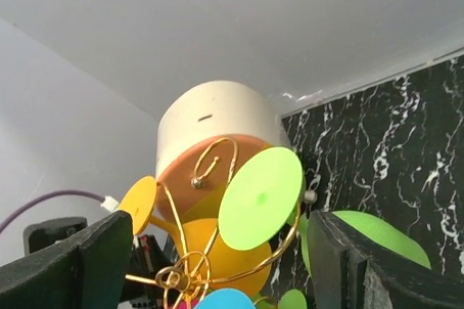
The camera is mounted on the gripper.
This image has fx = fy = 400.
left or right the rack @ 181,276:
Left
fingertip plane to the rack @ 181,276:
5.6cm
